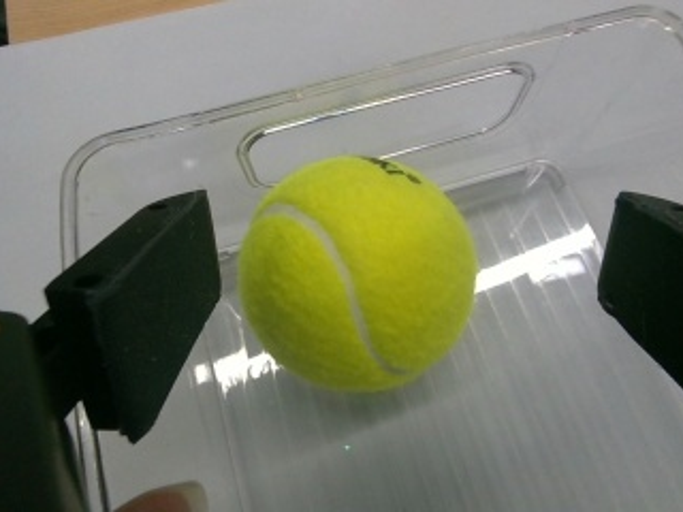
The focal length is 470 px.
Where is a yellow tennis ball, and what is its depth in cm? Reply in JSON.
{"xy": [355, 274], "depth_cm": 10.9}
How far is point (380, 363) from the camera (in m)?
0.117
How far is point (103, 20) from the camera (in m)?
0.249
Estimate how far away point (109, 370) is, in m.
0.067
